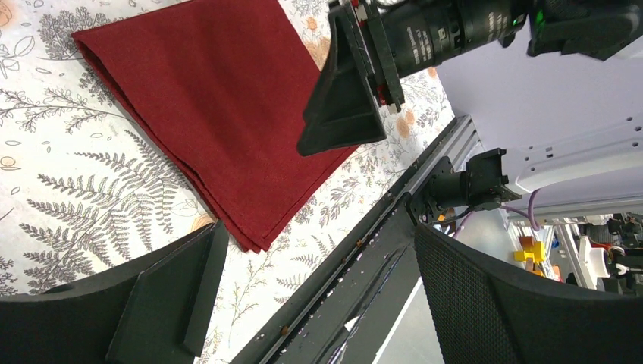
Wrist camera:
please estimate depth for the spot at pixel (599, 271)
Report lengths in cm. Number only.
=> 123.1
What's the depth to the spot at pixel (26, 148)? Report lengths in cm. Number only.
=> 23.8
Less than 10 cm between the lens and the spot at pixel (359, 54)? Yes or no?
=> No
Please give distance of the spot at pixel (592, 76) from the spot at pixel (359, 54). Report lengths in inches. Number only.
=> 26.7
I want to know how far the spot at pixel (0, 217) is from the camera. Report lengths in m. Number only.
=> 0.223
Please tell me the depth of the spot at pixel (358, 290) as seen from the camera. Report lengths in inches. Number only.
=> 17.5
